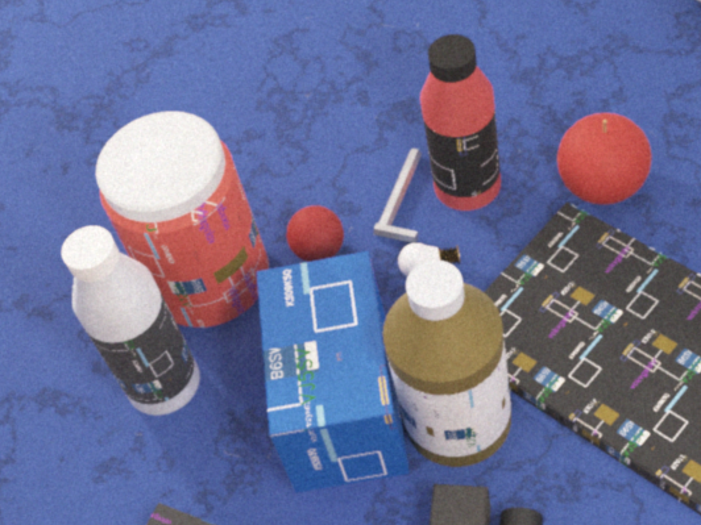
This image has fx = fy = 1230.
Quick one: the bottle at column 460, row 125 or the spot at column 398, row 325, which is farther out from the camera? bottle at column 460, row 125
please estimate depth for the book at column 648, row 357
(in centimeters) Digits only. 77.0
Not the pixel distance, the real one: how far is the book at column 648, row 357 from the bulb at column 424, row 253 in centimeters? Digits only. 16.3
